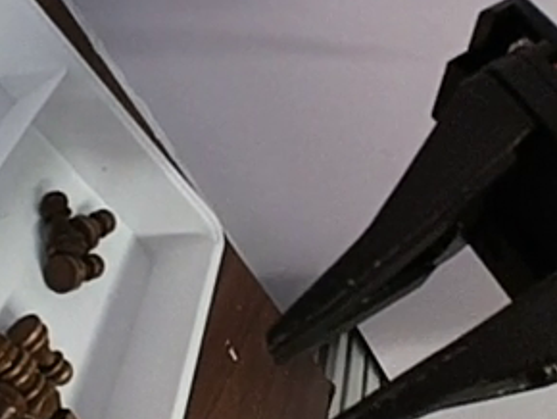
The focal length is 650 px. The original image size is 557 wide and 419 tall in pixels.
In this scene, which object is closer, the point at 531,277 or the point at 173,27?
the point at 531,277

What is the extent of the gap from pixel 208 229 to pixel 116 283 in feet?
0.160

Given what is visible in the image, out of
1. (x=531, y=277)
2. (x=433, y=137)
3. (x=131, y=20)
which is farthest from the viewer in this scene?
(x=131, y=20)

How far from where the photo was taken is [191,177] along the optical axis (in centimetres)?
45.2

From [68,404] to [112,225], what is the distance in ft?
0.267

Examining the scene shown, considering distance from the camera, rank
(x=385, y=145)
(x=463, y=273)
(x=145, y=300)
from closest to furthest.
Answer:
(x=145, y=300)
(x=385, y=145)
(x=463, y=273)

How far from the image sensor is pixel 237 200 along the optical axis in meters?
0.458

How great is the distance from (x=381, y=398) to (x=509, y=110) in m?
0.070

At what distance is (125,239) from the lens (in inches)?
11.50

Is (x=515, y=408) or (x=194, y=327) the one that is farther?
(x=515, y=408)

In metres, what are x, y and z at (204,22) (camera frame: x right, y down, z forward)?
(-0.045, -0.117, 0.392)

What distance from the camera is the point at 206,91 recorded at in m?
0.417

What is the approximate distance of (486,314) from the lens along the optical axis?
492 mm

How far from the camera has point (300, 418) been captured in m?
0.386

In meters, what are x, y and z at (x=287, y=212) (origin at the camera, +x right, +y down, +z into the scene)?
(0.006, 0.002, 0.458)

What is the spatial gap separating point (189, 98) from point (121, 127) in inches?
6.33

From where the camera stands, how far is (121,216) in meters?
0.292

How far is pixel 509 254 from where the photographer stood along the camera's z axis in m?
0.173

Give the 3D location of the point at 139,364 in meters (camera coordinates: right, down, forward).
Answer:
(-0.054, 0.061, 0.243)

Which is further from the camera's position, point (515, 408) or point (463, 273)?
point (515, 408)

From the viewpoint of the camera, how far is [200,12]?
1.275ft

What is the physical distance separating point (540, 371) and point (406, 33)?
29.0cm

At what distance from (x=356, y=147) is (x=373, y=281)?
0.291m
